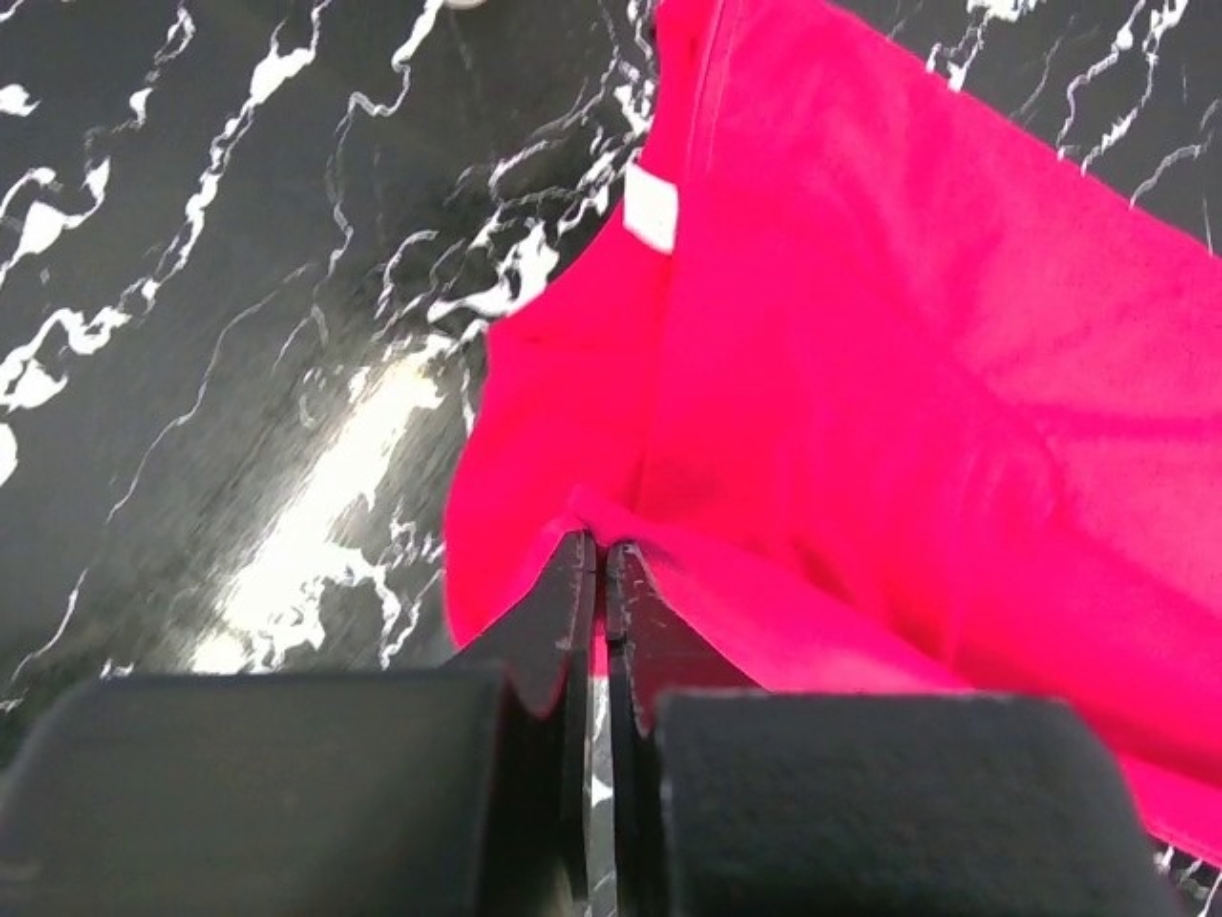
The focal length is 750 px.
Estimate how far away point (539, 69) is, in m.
0.30
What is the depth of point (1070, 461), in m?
0.32
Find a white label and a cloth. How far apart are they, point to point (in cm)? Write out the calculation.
White label: pixel (652, 199), depth ≈ 29.6 cm
Cloth: pixel (898, 425), depth ≈ 30.5 cm
Gap across the image ≈ 13.5 cm
Depth gap = 30.5 - 29.6 = 0.9 cm
Distance = √(gap across the image² + depth gap²) = √(13.5² + 0.9²) = 13.5 cm
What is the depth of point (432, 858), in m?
0.04
